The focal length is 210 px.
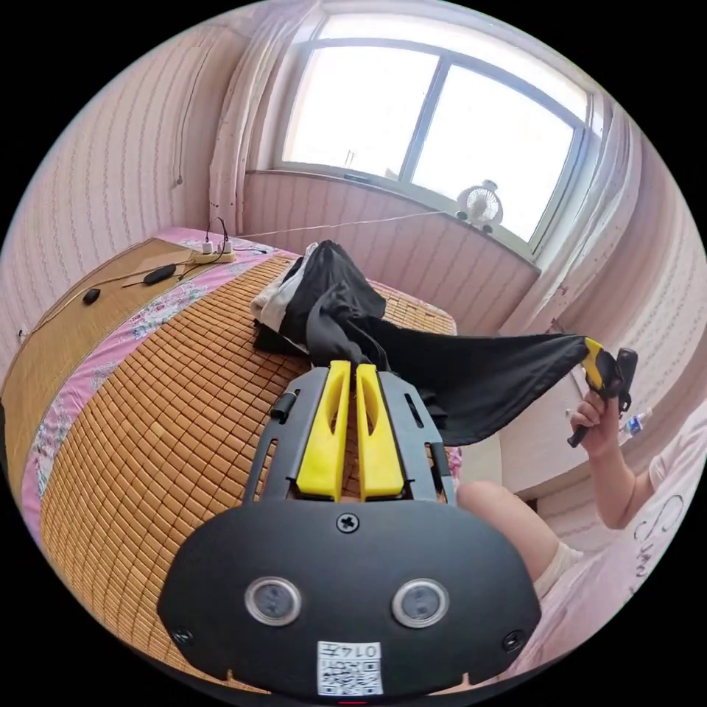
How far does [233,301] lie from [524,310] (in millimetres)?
1775

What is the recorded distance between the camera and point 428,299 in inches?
59.65

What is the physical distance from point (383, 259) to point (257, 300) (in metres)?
1.187

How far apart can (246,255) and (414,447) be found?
3.699ft

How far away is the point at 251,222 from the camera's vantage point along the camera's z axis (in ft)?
4.692

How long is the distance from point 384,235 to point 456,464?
1433mm

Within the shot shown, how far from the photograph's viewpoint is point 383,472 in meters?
0.065

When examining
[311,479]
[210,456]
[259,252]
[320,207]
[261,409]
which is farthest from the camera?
[320,207]

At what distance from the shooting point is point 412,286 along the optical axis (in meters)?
1.493

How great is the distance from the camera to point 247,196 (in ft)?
4.170

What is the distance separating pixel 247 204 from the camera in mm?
1319

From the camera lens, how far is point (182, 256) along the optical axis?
76.1 cm

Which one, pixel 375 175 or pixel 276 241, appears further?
pixel 276 241

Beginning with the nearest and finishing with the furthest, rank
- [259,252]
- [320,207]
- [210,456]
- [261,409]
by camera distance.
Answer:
[210,456] → [261,409] → [259,252] → [320,207]

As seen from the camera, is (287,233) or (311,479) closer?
(311,479)

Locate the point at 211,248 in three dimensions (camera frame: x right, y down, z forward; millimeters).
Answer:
(-678, -531, 752)

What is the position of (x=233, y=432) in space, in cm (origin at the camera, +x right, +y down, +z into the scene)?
(-24.8, 14.5, 36.6)

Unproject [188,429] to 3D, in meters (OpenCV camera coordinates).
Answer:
(-0.349, 0.142, 0.335)

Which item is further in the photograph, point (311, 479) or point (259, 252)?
point (259, 252)

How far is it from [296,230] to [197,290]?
111.8cm

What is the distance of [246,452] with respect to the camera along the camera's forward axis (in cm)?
34.8

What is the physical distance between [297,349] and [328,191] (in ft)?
4.442

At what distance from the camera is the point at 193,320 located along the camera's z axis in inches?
20.60
